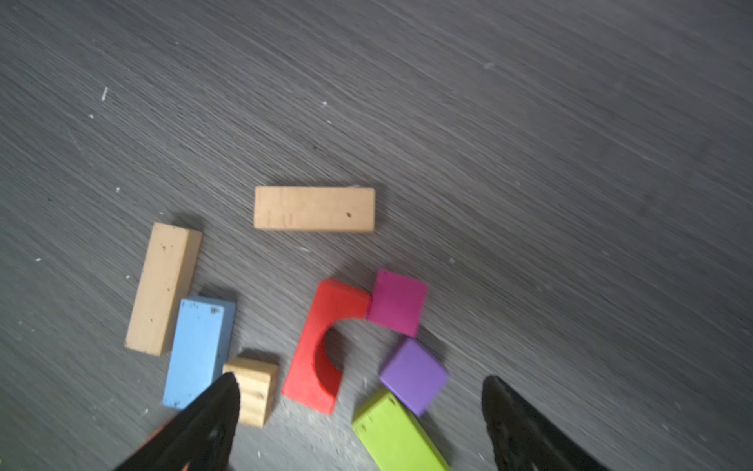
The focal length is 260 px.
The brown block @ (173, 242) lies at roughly seventeen centimetres from the camera.
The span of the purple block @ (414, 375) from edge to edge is three centimetres.
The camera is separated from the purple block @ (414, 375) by fifteen centimetres.
